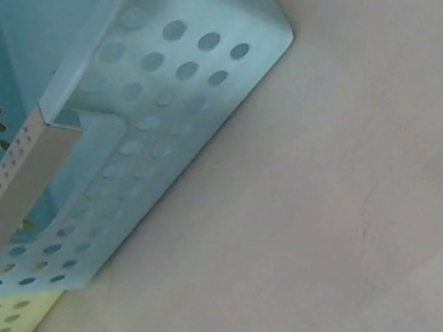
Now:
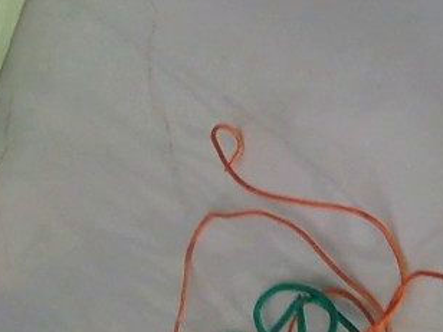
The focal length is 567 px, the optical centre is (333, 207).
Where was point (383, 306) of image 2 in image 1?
out of view
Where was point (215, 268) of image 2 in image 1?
out of view
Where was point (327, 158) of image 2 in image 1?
out of view
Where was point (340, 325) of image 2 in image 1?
out of view
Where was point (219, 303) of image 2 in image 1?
out of view
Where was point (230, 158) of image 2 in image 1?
out of view
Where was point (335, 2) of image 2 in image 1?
out of view
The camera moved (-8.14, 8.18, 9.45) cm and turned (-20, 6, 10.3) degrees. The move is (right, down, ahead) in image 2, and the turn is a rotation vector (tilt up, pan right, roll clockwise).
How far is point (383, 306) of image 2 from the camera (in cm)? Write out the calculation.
Match in image 1: out of view, so can't triangulate
Depth ~ 20.4 cm
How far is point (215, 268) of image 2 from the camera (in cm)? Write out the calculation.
Match in image 1: out of view, so can't triangulate
Depth ~ 24.5 cm
